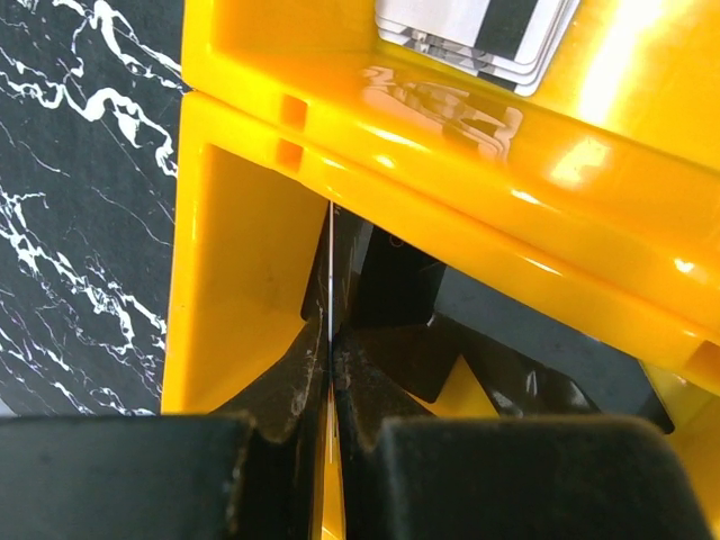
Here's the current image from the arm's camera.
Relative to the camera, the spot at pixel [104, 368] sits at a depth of 14.0 in.
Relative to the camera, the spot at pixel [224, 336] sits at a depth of 6.6 in.
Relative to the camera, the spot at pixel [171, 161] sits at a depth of 9.4 in.
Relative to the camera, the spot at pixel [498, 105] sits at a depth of 5.6 in.
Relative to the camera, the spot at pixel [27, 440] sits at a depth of 1.2 in.
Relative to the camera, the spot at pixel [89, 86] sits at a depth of 9.9 in.
